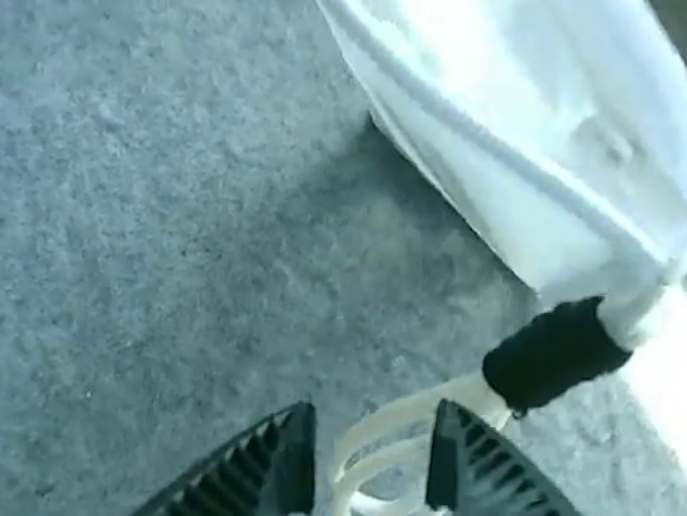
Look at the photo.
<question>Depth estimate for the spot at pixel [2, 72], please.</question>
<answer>29.2 centimetres</answer>
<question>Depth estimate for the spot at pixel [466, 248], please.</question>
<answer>30.7 centimetres</answer>
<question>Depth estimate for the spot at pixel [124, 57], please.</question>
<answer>30.9 centimetres</answer>
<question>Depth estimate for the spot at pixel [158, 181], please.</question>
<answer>28.7 centimetres</answer>
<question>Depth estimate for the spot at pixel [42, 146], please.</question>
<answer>28.2 centimetres</answer>
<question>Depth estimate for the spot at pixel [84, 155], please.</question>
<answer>28.5 centimetres</answer>
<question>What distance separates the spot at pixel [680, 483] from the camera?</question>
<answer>28.1 centimetres</answer>
